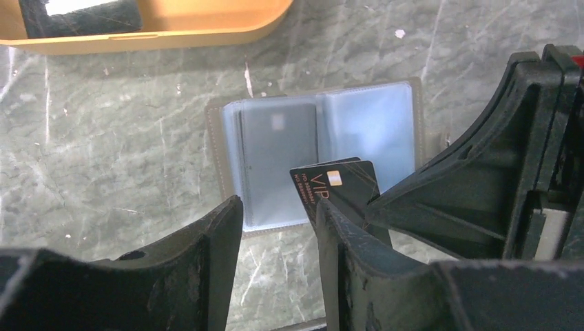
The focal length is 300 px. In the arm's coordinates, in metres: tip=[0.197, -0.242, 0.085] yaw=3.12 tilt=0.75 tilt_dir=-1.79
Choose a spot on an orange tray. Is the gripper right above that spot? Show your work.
Orange tray: pixel (185, 23)
Where the gripper would land: (264, 174)
Offset right in the picture ~ -0.052 m
Offset up in the picture ~ 0.103 m
Picture right, in the arm's axes = (cos(yaw), sin(yaw)) = (cos(3.12), sin(3.12)) = (-1.000, 0.022)
Picture up, in the arm's axes = (-sin(yaw), cos(yaw)) = (-0.022, -1.000)
Move = offset right * picture right + offset up * picture up = -0.052 * (-1.000, 0.022) + 0.103 * (-0.022, -1.000) = (0.050, -0.104) m
New position = tip + move = (0.197, -0.242) + (0.050, -0.104) = (0.247, -0.346) m
Distance to move = sqrt(0.050**2 + (-0.104)**2) = 0.115 m
Lined up (within 0.02 m)? 0.115 >= 0.02, so no
